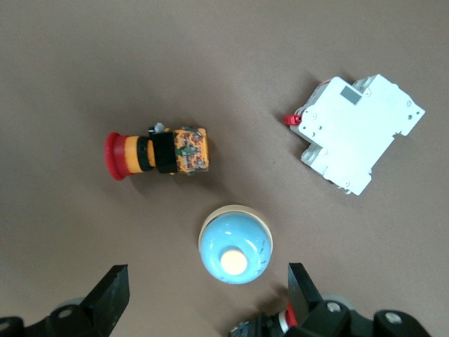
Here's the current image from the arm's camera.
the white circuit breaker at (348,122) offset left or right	right 9.6 centimetres
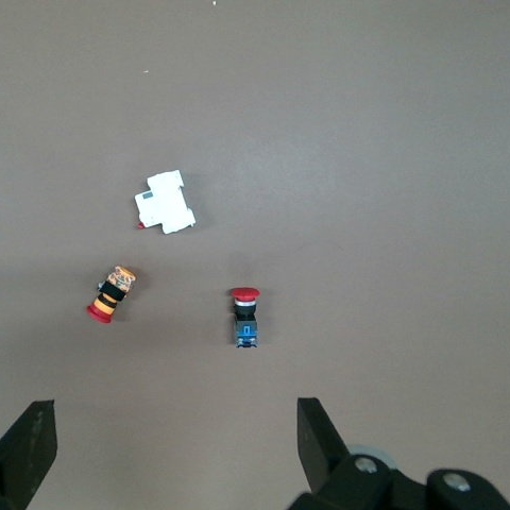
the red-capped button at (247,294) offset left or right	right 7.3 centimetres
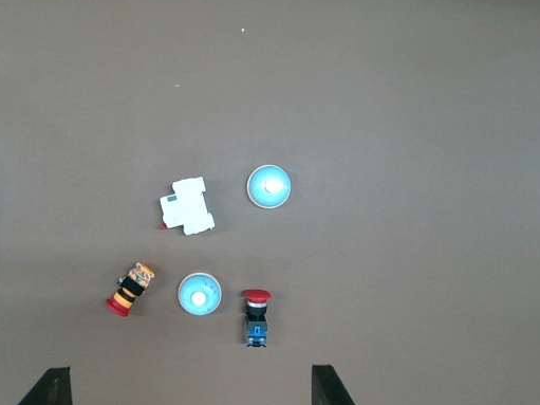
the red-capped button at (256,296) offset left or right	right 7.0 centimetres
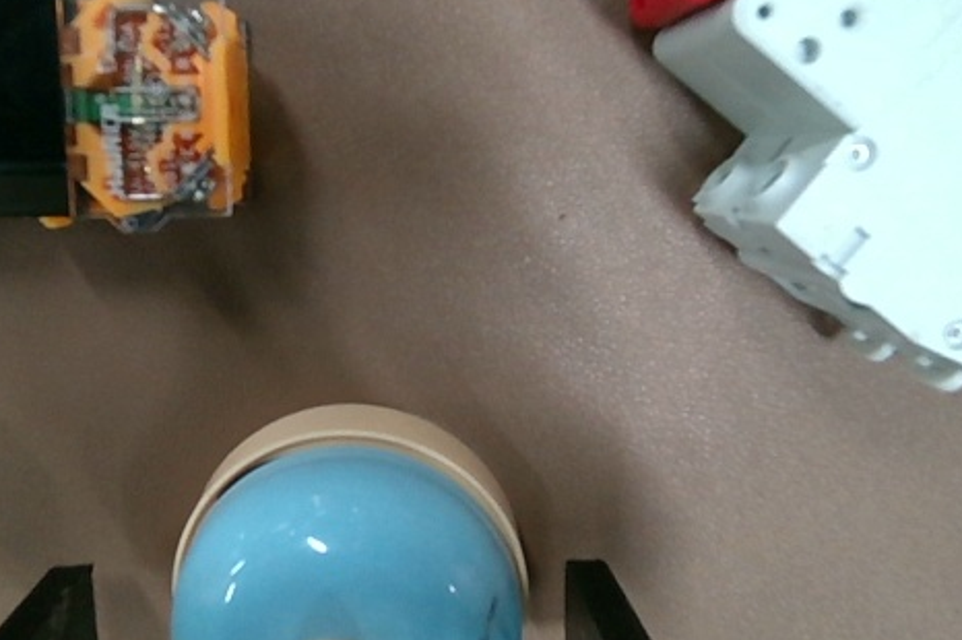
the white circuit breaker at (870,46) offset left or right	right 7.3 centimetres
